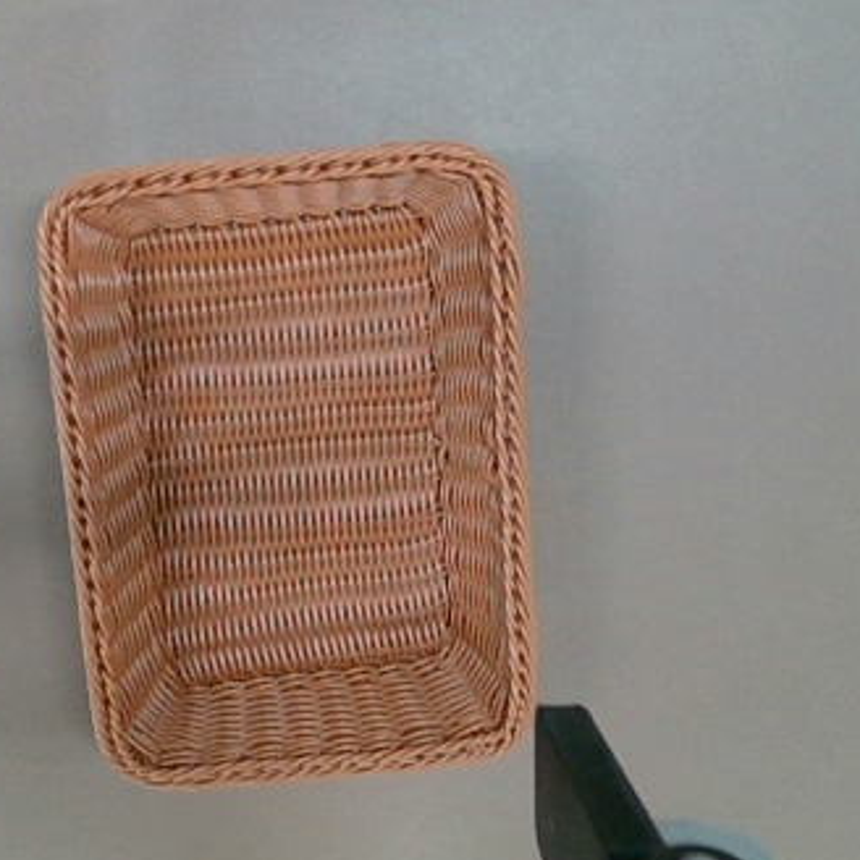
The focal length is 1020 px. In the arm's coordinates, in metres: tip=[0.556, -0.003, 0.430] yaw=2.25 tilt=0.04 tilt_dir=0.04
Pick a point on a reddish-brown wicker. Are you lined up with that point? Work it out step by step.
Reddish-brown wicker: pixel (284, 334)
Going straight down, the gripper lands at: (295, 354)
Gap right in the image: about -0.006 m
Gap up in the image: about 0.011 m
Image right, in the arm's axes = (cos(yaw), sin(yaw)) = (cos(2.25), sin(2.25)) = (-0.628, 0.778)
Image up, in the arm's axes = (-sin(yaw), cos(yaw)) = (-0.778, -0.628)
Move = gap right * image right + gap up * image up = -0.006 * (-0.628, 0.778) + 0.011 * (-0.778, -0.628) = (-0.005, -0.012) m
Goal = tip + move = (0.556, -0.003) + (-0.005, -0.012) = (0.551, -0.015) m
Distance to move = sqrt((-0.005)^2 + (-0.012)^2) = 0.013 m
Lined up (within 0.02 m)? 0.013 < 0.02, so yes
